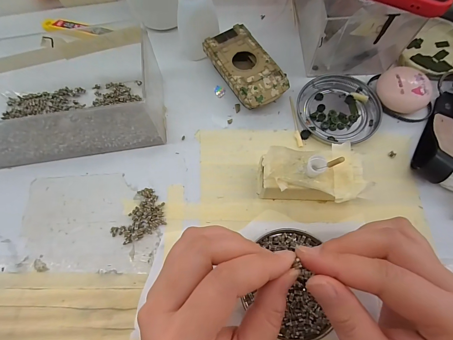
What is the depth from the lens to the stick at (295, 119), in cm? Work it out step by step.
Edges: (289, 96), (300, 147)
Physical span across the line of sight ≈ 5.2 cm
Span in pixels = √((300 − 289)² + (147 − 96)²) = 52 px
Focal length ≈ 260 px
Depth = focal length × physical span / span in pixels = 260 × 5.2 / 52 = 26.0 cm
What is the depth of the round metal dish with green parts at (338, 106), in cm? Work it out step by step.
Edges: (296, 108), (382, 108)
Physical span across the line of sight ≈ 8.6 cm
Span in pixels = 382 − 296 = 86 px
Depth = focal length × physical span / span in pixels = 260 × 8.6 / 86 = 26.0 cm
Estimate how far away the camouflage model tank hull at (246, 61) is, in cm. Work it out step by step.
Edges: (222, 32), (273, 101)
Physical span across the line of sight ≈ 9.0 cm
Span in pixels = √((273 − 222)² + (101 − 32)²) = 86 px
Depth = focal length × physical span / span in pixels = 260 × 9.0 / 86 = 27.2 cm
